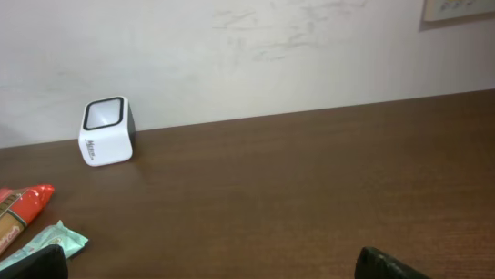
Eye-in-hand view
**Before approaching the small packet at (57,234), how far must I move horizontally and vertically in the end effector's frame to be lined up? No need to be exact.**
You'd move 0.17 m to the left and 0.15 m down.

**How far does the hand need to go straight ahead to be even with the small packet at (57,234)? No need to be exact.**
0.19 m or so.

